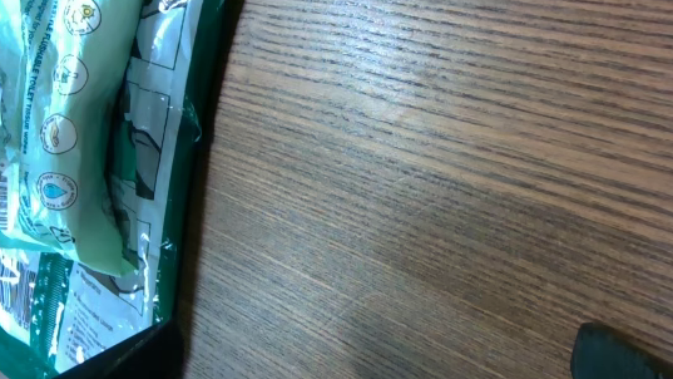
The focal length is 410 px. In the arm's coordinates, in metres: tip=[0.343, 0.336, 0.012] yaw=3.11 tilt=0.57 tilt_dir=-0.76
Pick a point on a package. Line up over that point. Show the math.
Package: at (63, 309)
Going straight down, the gripper lands at: (415, 310)
Gap right in the picture ≈ -0.169 m
Gap up in the picture ≈ -0.024 m
Picture right, in the arm's axes = (cos(yaw), sin(yaw)) = (cos(3.11), sin(3.11)) = (-1.000, 0.032)
Picture up, in the arm's axes = (-sin(yaw), cos(yaw)) = (-0.032, -1.000)
Move = gap right × picture right + gap up × picture up = -0.169 × (-1.000, 0.032) + (-0.024) × (-0.032, -1.000) = (0.170, 0.019) m
Target = tip + move = (0.343, 0.336) + (0.170, 0.019) = (0.513, 0.355) m
Length of the move = √(0.170² + 0.019²) = 0.171 m
Lined up to begin with (within 0.02 m)? 0.171 ≥ 0.02, so no
